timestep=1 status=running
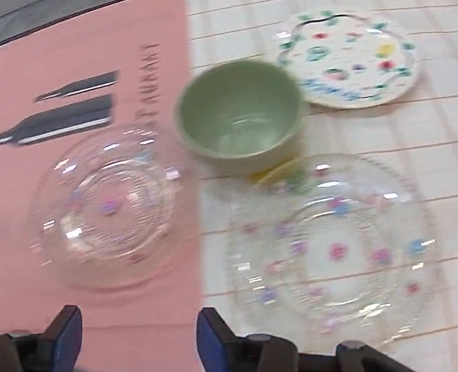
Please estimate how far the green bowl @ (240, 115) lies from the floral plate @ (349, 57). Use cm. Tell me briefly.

~12.7 centimeters

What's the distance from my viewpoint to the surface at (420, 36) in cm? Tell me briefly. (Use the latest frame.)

Maybe 39.3 centimeters.

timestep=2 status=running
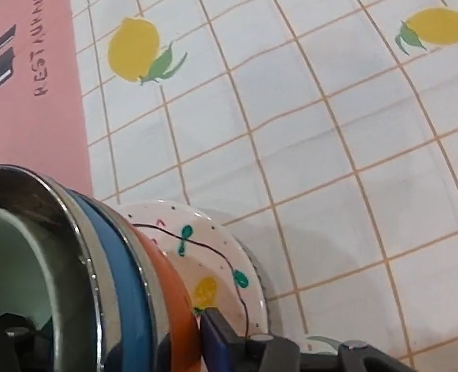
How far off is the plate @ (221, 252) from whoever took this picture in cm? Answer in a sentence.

The plate @ (221, 252) sits about 21.4 centimeters away.

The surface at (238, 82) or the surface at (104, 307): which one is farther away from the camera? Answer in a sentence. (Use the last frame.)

That's the surface at (238, 82).

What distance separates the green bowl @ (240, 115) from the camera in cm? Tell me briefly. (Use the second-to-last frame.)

Maybe 35.6 centimeters.

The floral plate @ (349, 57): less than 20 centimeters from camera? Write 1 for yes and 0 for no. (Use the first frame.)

0

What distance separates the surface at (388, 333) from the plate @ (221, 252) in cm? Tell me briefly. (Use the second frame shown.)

~9.4 centimeters

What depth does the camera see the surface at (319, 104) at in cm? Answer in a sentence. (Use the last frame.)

The camera is 24.3 centimeters from the surface at (319, 104).

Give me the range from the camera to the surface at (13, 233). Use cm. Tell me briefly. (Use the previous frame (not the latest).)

35.2 centimeters, roughly.

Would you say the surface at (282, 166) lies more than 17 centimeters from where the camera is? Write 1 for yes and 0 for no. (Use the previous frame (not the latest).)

1

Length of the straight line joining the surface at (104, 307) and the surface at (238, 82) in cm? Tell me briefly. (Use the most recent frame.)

Roughly 19.9 centimeters.

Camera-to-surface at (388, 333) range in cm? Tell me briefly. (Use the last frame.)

About 19.4 centimeters from the camera.

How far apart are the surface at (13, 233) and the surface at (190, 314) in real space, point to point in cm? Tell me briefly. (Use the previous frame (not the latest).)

About 18.6 centimeters.

